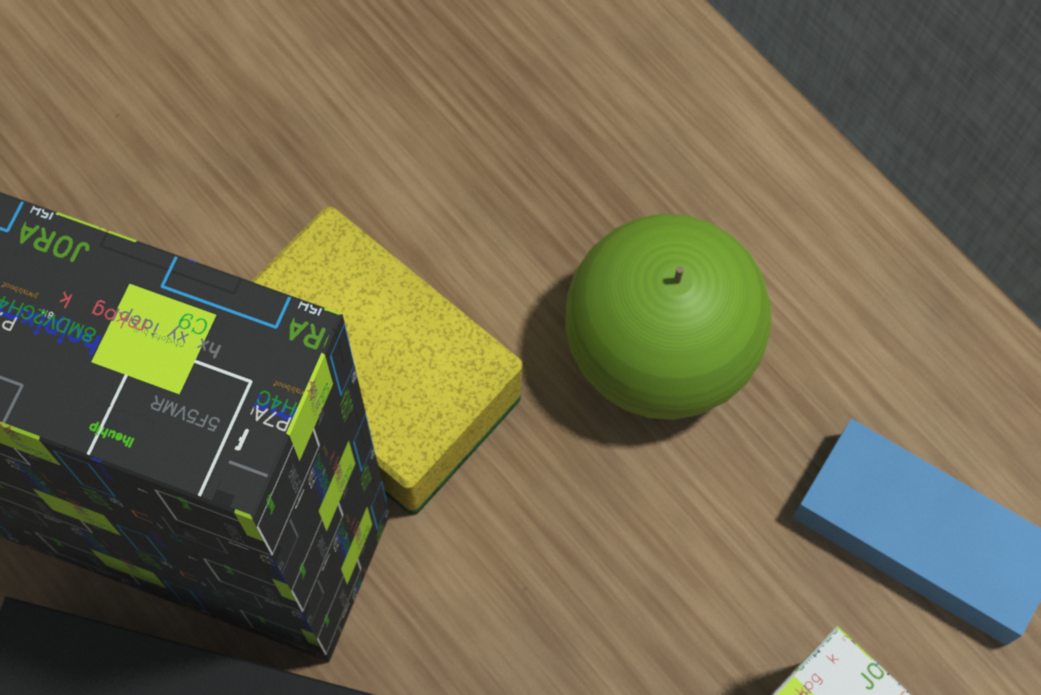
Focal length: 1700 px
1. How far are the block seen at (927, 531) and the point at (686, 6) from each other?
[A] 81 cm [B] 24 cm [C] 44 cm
[B]
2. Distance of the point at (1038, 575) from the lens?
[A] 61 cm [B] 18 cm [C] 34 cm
[A]
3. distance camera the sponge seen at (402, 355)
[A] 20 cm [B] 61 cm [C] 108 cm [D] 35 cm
[B]
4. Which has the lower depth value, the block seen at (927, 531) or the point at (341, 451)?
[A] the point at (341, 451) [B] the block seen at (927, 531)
[A]
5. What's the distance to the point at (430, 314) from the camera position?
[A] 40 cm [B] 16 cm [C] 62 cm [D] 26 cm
[C]
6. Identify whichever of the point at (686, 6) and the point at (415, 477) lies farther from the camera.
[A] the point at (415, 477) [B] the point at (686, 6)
[B]
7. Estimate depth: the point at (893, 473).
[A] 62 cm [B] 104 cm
[A]
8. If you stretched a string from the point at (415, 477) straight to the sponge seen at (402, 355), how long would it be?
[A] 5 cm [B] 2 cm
[A]
